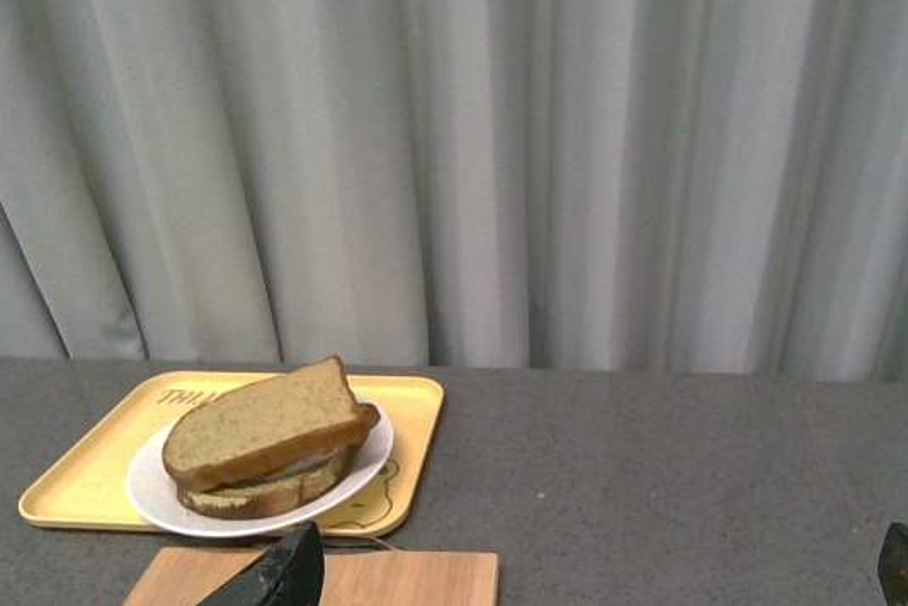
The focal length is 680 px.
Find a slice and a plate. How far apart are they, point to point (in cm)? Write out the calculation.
Slice: at (271, 423), depth ≈ 50.5 cm
Plate: at (150, 489), depth ≈ 51.5 cm
Gap across the image ≈ 11.0 cm
Depth gap = 51.5 - 50.5 = 1.0 cm
Straight-line distance = sqrt(gap across the image^2 + depth gap^2) = sqrt(11.0^2 + 1.0^2) = 11.0 cm
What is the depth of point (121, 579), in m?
0.47
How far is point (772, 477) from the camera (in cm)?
56.6
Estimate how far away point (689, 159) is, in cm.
65.8
